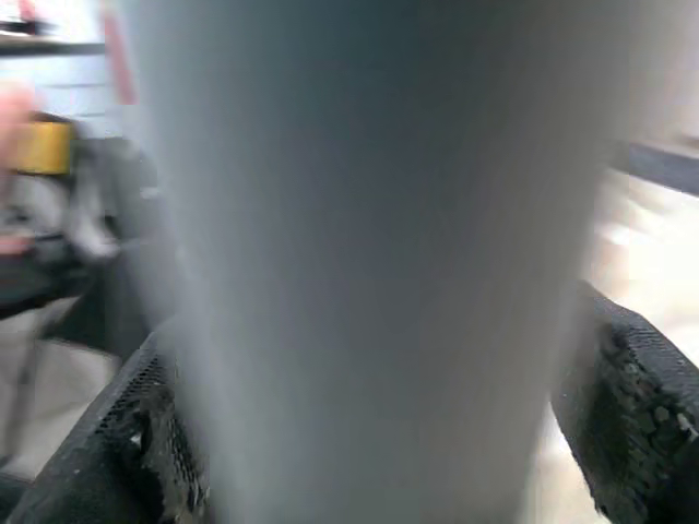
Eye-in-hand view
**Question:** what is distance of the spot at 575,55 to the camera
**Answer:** Around 4.0 cm.

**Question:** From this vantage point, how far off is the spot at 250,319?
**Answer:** Maybe 5.5 cm.

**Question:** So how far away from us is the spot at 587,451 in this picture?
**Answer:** Around 7.1 cm.

